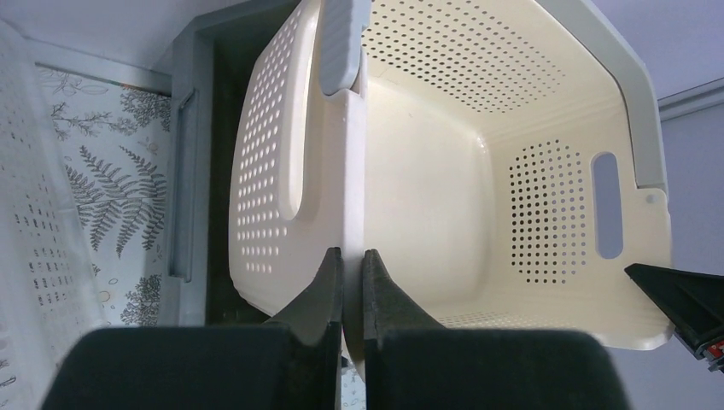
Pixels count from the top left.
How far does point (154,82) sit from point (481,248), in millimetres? The distance is about 406 mm.
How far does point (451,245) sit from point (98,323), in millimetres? The distance is about 341 mm.
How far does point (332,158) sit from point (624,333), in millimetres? The distance is about 344 mm.
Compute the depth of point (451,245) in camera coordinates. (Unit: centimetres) About 41.4 cm from the camera.
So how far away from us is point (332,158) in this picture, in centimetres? I'd say 14.7 cm.
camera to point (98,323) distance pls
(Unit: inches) Maybe 11.8 in.
